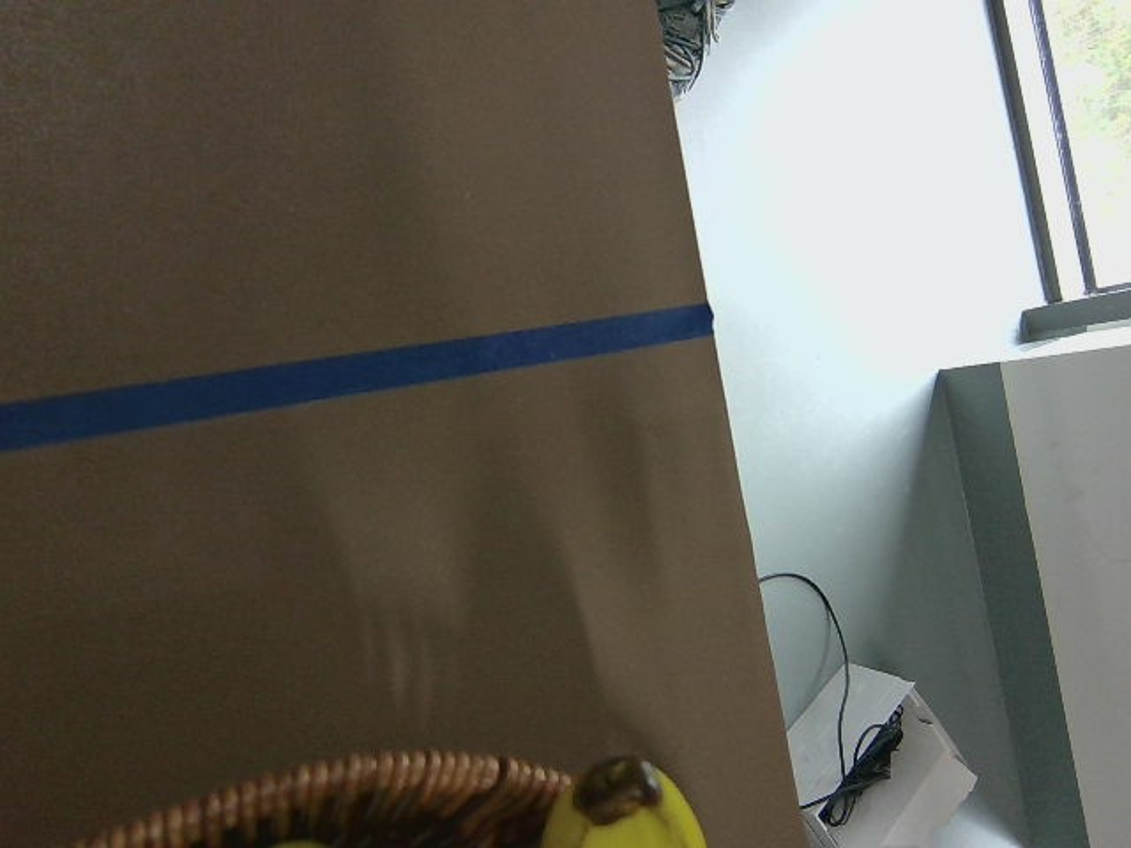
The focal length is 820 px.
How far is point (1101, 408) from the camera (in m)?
1.118
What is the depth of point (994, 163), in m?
1.368
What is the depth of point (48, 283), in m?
0.178
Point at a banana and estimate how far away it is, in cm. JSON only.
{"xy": [626, 804], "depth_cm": 15.3}
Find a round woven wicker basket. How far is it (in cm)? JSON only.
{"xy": [391, 799], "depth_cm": 16.3}
